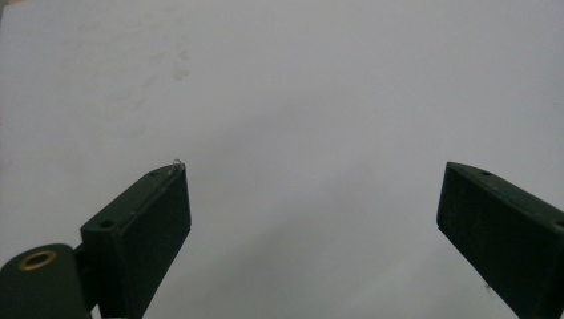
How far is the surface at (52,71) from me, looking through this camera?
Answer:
22.0 cm.
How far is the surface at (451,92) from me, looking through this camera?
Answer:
18.9 cm.
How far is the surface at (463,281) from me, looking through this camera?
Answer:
12.6 cm.
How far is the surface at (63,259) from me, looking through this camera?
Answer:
6.0 cm.
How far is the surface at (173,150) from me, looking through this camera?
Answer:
17.4 cm.
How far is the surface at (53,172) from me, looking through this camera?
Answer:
17.0 cm.
